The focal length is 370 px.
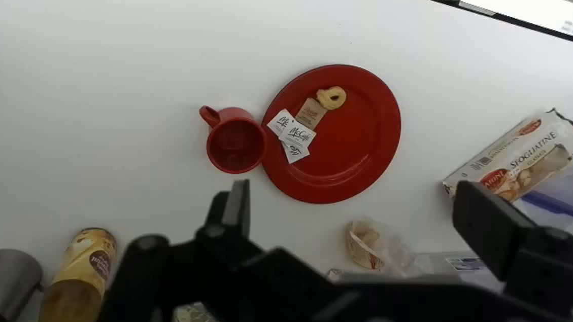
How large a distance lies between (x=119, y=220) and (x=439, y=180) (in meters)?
0.61

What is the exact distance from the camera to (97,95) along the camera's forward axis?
0.56 meters

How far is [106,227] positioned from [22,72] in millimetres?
278

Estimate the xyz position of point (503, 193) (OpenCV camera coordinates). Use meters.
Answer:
(0.391, 0.059, 0.682)

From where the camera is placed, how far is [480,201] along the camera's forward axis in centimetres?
14.4

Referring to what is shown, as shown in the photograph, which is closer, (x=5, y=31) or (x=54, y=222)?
(x=5, y=31)

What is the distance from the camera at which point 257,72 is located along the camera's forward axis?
59.3 cm

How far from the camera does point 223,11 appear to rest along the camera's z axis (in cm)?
54.7

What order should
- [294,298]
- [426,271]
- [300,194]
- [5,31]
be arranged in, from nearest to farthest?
[294,298], [5,31], [300,194], [426,271]

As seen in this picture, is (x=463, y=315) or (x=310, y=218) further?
(x=310, y=218)

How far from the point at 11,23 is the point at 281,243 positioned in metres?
0.56

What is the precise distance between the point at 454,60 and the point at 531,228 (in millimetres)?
604

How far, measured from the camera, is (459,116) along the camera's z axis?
27.58 inches

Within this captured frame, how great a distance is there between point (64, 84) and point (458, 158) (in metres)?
0.70

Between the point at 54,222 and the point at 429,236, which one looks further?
the point at 429,236

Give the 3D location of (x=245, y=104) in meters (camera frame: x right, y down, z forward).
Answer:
(-0.068, -0.094, 0.609)

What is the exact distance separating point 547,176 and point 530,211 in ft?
0.49

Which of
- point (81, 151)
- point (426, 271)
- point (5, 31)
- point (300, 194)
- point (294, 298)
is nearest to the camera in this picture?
point (294, 298)

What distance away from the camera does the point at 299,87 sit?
1.972 feet

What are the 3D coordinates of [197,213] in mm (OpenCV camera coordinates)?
(-159, 94, 666)

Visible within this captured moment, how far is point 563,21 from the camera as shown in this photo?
0.70 m

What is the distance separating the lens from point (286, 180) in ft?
2.16

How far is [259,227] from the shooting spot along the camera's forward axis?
2.309ft
